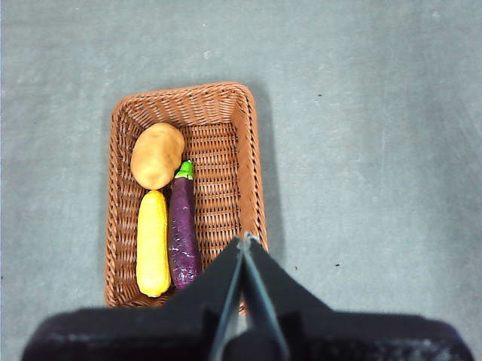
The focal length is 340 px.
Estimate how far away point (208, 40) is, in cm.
55.5
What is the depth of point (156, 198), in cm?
44.2
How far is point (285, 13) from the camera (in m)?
0.554
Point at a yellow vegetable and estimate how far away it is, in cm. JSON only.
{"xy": [152, 242], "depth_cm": 41.9}
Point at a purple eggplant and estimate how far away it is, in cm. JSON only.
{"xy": [182, 229], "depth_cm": 42.1}
